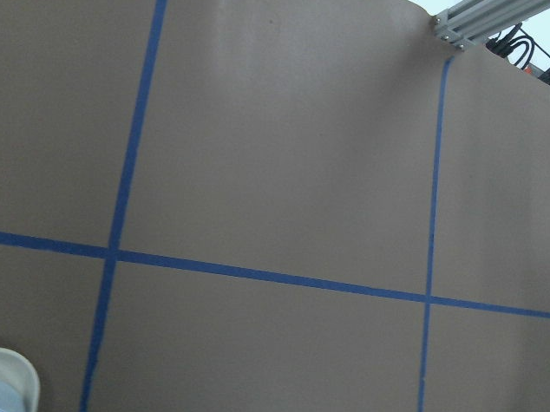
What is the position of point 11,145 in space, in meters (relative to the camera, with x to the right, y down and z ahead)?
(-0.220, -0.051, 0.337)

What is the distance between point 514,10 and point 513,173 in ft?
0.816

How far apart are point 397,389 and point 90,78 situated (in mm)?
490

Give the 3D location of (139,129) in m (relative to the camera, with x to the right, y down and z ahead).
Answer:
(-0.129, -0.073, 0.385)

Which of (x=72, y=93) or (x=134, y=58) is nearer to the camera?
(x=72, y=93)

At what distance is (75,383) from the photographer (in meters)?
0.344

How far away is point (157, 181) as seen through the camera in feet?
1.277

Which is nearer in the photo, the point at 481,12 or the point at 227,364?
the point at 227,364

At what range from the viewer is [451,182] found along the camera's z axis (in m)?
0.576

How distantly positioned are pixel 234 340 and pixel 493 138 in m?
0.498

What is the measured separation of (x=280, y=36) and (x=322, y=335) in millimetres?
345

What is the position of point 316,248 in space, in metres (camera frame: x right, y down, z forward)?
(0.047, 0.049, 0.465)

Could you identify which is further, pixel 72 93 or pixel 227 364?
pixel 227 364

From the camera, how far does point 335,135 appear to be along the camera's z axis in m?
0.489

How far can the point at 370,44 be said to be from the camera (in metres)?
0.525

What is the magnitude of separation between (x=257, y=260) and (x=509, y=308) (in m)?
0.430

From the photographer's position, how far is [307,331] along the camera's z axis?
1.479 ft

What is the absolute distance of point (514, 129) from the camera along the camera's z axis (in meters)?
0.652

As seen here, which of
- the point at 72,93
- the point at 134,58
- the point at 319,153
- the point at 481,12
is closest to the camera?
the point at 72,93

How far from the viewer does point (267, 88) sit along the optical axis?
0.451 meters

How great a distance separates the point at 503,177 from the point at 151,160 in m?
0.535

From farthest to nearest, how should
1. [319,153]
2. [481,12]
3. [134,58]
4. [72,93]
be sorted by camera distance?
[481,12], [319,153], [134,58], [72,93]

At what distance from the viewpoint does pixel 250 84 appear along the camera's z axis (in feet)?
1.450
